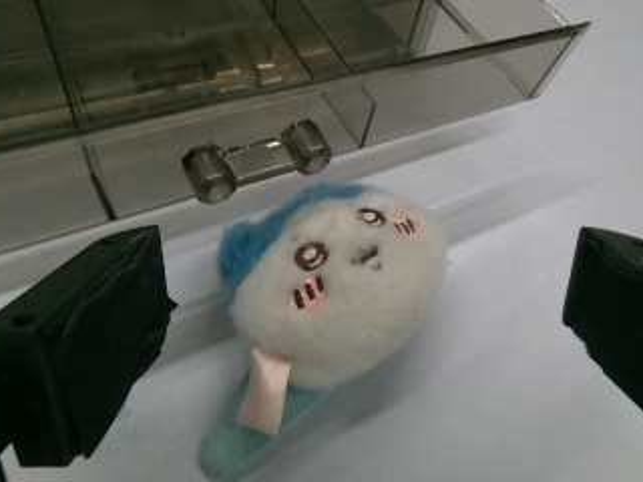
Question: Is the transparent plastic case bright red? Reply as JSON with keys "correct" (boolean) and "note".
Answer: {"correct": false, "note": "The transparent plastic case is a smoky grey-brown, not bright red."}

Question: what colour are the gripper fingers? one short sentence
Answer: The gripper fingers are black.

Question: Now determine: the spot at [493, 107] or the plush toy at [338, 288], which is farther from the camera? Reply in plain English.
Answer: Of the pair the spot at [493, 107] and the plush toy at [338, 288], the one farther out is the spot at [493, 107].

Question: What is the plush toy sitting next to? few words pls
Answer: A clear plastic compartment case

